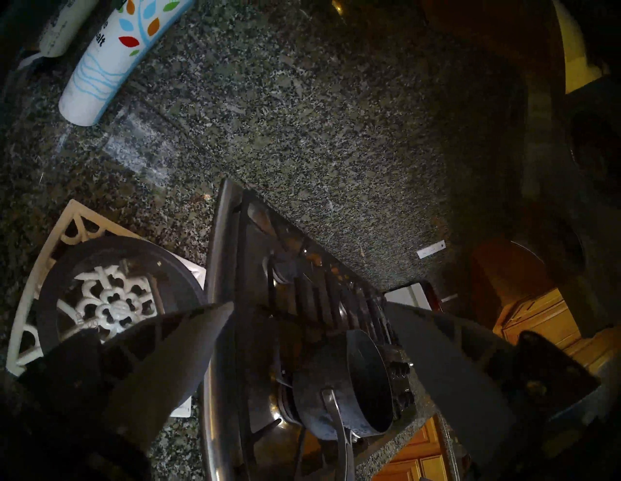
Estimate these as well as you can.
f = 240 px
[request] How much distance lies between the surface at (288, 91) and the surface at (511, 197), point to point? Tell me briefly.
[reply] Looks like 77.2 cm.
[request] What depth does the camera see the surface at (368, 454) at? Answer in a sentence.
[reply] It's 42.2 cm away.
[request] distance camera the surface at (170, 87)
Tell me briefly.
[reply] Somewhere near 33.9 cm.
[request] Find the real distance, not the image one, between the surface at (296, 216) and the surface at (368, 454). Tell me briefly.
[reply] Roughly 57.9 cm.
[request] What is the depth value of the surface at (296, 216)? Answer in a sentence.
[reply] It's about 64.1 cm away.
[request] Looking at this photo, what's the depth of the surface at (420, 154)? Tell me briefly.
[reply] 53.1 cm, roughly.
